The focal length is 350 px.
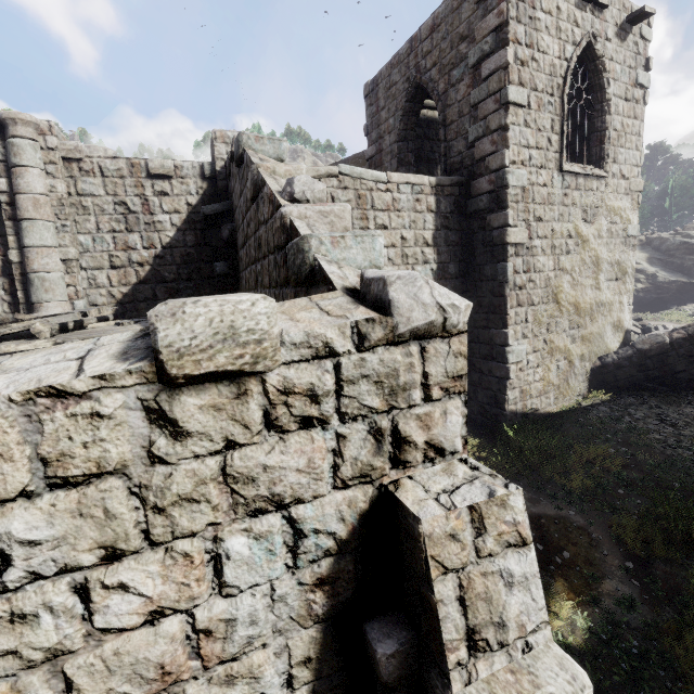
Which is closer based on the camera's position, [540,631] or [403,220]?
[540,631]

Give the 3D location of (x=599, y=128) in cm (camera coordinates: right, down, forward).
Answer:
(691, -599, 951)

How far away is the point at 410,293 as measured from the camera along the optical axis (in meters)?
2.39

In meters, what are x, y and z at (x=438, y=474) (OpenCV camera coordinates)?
(0.68, 0.94, 2.56)

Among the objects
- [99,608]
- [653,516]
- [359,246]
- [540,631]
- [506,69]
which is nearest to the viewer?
[99,608]

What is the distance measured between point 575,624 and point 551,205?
8677 mm

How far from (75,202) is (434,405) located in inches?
432

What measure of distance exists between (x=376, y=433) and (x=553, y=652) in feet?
5.65

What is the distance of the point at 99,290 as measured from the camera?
31.2 feet

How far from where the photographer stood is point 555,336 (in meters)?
9.50

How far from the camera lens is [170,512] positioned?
1994 millimetres

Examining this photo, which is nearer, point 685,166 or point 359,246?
point 359,246

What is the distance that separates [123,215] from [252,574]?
34.3 ft

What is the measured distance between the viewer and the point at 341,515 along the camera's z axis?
242 centimetres

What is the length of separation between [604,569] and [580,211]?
8457mm

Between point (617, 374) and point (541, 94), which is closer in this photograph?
point (541, 94)

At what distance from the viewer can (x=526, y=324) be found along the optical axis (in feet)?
29.1

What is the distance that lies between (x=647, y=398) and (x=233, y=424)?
12254 millimetres

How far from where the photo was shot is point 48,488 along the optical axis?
1759mm

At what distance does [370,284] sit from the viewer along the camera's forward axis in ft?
8.59

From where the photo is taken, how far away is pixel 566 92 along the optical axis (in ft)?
28.1

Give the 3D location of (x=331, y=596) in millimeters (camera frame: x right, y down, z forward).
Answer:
(-112, 1782, 2475)

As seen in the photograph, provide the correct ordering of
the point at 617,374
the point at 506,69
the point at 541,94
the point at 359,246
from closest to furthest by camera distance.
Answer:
the point at 359,246 → the point at 506,69 → the point at 541,94 → the point at 617,374
